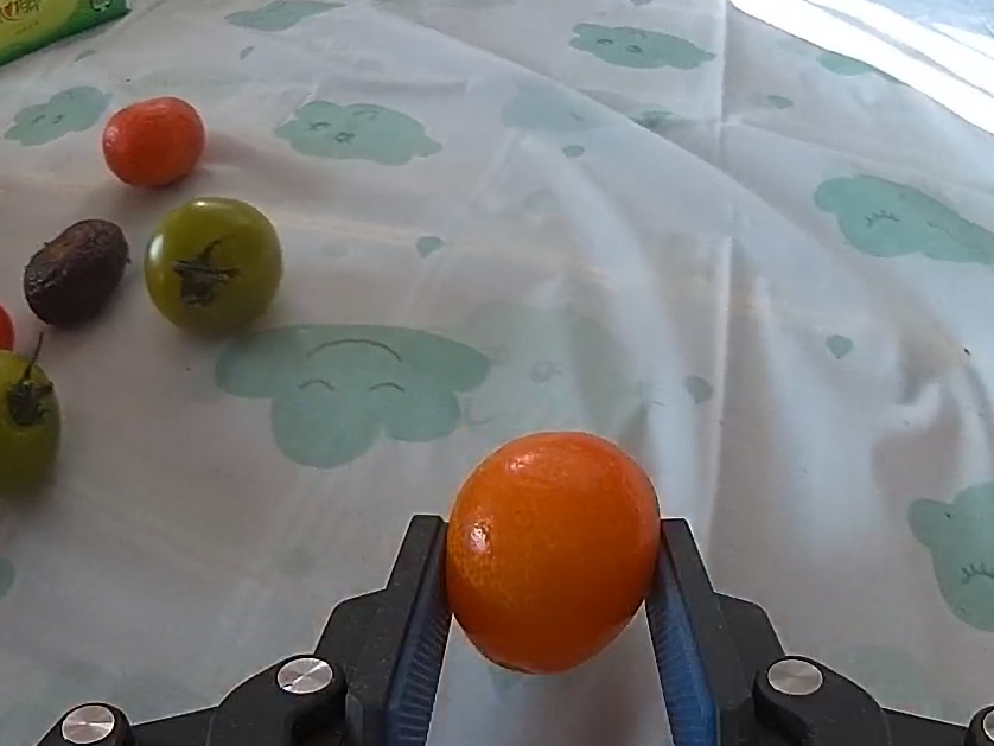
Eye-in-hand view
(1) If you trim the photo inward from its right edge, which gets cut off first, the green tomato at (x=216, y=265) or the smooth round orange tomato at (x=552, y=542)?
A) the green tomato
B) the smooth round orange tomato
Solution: B)
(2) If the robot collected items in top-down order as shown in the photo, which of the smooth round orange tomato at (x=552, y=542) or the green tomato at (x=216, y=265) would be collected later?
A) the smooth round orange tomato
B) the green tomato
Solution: A)
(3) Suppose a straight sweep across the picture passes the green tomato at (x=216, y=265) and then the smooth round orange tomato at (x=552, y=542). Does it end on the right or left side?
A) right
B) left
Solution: A)
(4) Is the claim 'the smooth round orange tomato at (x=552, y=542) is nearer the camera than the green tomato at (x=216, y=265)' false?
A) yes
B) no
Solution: B)
